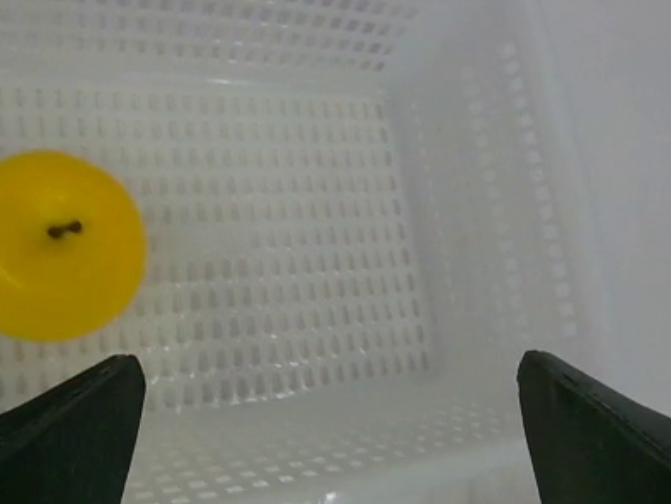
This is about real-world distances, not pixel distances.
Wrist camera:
- the spot at (552, 177) distance from the spot at (312, 457): 18.8 cm
- sensor-to-spot at (50, 40) distance: 33.3 cm
- the spot at (458, 305) vs the spot at (312, 457) nearer camera: the spot at (312, 457)
- line length the spot at (258, 372) to the spot at (458, 305): 12.7 cm
- depth at the spot at (482, 292): 38.1 cm
- the spot at (482, 292) to the spot at (50, 40) straight line: 26.5 cm
- depth to the spot at (552, 177): 34.7 cm
- the spot at (307, 370) depth (from camera): 36.1 cm
